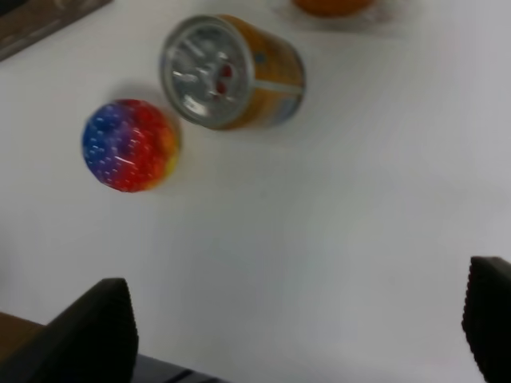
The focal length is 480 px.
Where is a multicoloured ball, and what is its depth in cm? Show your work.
Position in the image: (128, 145)
Endpoints: (96, 111), (163, 178)
Size in the image = √((163 − 96)² + (178 − 111)²) = 95 px
Real size ≈ 6.5 cm
Distance = focal length × real size / size in the image = 480 × 6.5 / 95 = 32.8 cm
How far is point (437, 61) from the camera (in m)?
0.316
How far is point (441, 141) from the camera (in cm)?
31.9
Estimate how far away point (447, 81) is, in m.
0.315
